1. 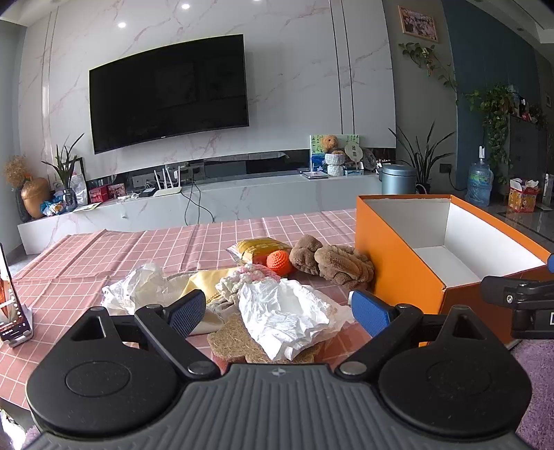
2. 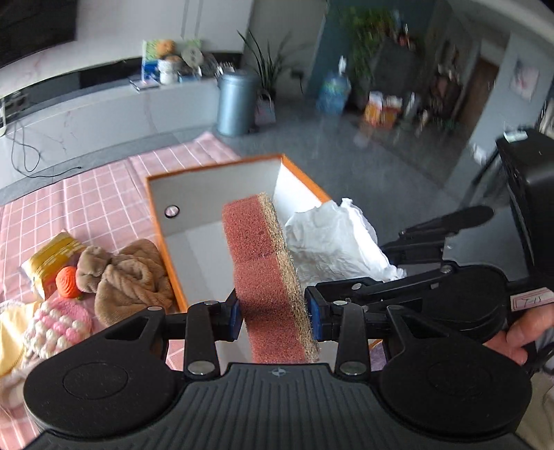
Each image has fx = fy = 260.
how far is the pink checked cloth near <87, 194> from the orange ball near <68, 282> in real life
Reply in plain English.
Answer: approx 24.2 cm
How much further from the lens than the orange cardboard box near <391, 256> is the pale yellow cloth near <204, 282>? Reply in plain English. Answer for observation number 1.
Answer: Around 9.9 cm, I think.
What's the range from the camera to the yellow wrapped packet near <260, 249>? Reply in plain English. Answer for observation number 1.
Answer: Roughly 44.1 cm from the viewpoint.
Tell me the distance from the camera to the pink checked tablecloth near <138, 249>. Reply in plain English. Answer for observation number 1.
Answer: 57.3 cm or so.
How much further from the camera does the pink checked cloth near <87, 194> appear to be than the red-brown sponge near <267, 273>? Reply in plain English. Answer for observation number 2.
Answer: 26.9 cm.
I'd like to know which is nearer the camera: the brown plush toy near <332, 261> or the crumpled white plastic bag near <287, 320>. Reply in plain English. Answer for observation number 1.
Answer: I'd say the crumpled white plastic bag.
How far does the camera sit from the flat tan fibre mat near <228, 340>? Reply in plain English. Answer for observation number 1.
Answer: The depth is 25.8 cm.
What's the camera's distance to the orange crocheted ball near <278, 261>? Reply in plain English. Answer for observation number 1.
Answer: Depth: 40.8 cm.
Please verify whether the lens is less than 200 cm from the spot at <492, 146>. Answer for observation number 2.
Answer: no
